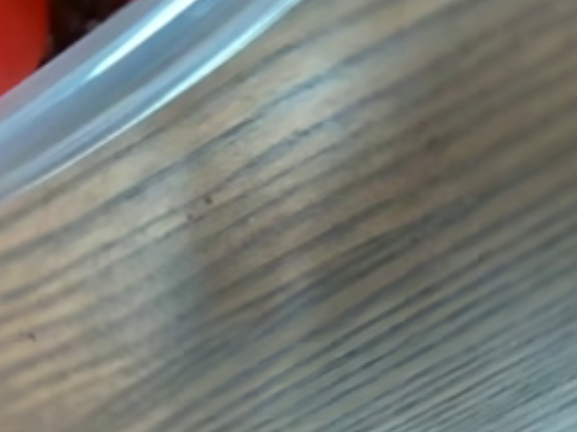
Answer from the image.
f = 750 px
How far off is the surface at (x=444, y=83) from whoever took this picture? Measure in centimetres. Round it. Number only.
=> 17
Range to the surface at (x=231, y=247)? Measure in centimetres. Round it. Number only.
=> 18
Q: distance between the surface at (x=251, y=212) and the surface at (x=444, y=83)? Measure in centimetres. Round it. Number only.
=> 5
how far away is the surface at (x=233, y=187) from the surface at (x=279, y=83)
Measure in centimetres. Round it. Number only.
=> 3
